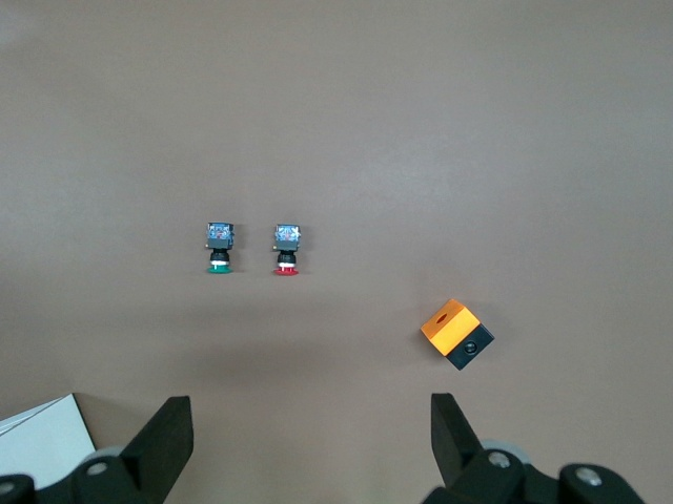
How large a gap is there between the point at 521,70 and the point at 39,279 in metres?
0.847

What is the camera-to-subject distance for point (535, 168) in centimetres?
64.4

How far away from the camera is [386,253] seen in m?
0.657

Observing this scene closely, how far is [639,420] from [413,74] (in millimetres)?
679

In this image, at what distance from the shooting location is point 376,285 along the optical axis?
2.168 ft

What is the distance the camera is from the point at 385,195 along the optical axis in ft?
2.134

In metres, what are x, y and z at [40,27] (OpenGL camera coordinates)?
(-0.471, 0.357, -0.638)

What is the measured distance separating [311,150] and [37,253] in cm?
48.1

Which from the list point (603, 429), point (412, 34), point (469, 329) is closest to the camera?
point (469, 329)

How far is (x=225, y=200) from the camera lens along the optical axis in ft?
2.149

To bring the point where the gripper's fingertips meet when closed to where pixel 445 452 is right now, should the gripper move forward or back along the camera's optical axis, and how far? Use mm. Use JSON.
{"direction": "back", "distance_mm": 29}

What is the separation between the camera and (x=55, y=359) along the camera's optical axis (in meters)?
0.672

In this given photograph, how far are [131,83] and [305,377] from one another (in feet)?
1.809

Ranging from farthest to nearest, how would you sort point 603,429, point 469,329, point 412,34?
1. point 603,429
2. point 412,34
3. point 469,329

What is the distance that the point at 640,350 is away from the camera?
2.169ft

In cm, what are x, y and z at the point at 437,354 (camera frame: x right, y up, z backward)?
(16.3, -16.6, -66.7)

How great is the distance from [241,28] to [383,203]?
13.93 inches

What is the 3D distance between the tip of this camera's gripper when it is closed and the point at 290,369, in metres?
0.530

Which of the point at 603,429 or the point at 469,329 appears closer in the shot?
the point at 469,329

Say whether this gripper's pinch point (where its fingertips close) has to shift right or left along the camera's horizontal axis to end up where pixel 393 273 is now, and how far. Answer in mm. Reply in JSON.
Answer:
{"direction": "right", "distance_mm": 99}

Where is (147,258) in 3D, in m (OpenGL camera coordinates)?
(-0.312, -0.008, -0.662)

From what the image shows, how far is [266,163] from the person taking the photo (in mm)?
650

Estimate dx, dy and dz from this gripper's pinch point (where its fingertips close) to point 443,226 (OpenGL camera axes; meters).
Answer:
(0.178, 0.104, -0.489)

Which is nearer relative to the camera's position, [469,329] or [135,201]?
[469,329]

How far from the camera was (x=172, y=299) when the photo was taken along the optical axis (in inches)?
26.19

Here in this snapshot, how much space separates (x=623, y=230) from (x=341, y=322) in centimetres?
47.8

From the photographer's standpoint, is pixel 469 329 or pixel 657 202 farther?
pixel 657 202
